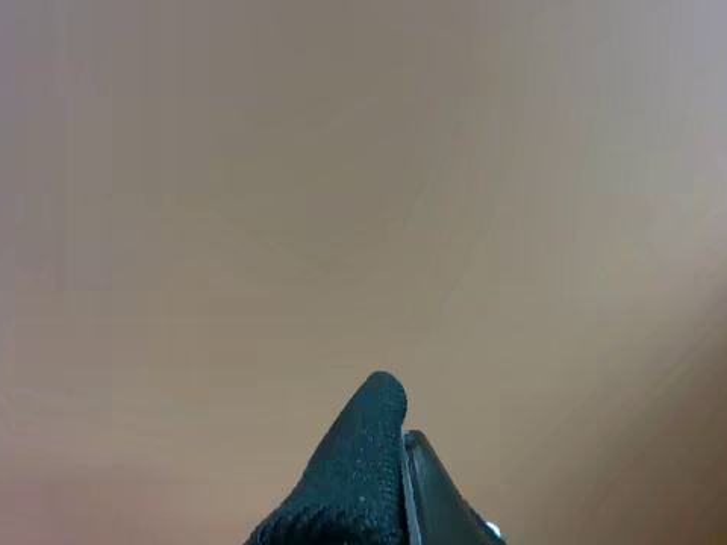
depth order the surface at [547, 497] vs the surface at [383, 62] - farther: the surface at [547, 497]
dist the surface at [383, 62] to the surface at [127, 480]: 55 cm
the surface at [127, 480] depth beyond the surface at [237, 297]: 9 cm
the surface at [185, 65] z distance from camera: 43 cm
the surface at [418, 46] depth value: 41 cm
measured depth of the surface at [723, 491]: 54 cm
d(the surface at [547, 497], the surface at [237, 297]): 42 cm
